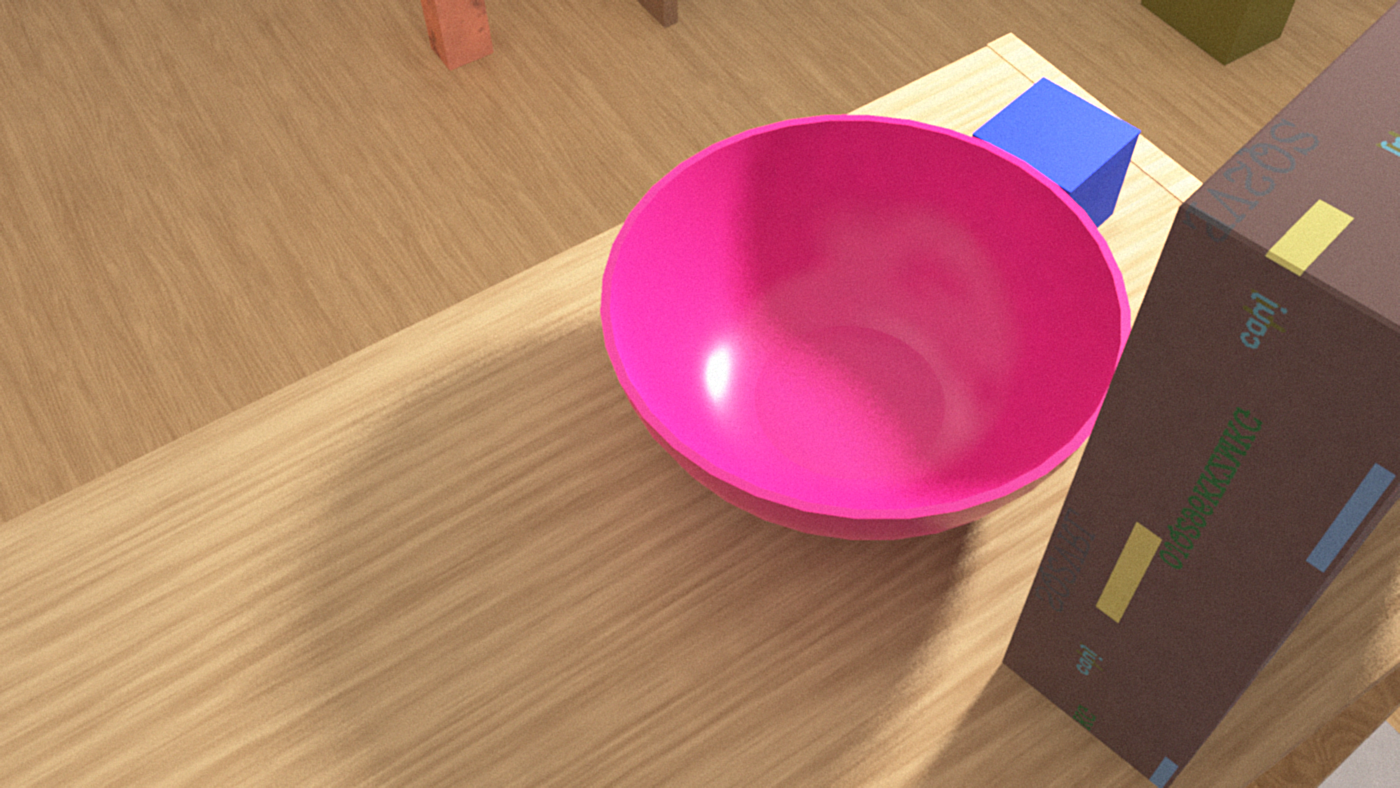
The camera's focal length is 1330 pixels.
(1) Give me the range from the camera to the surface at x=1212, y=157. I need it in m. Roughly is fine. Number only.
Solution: 2.4
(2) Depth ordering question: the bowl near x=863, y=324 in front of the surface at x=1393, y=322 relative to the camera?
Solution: No.
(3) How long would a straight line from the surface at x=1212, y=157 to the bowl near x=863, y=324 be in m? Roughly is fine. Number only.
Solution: 2.1
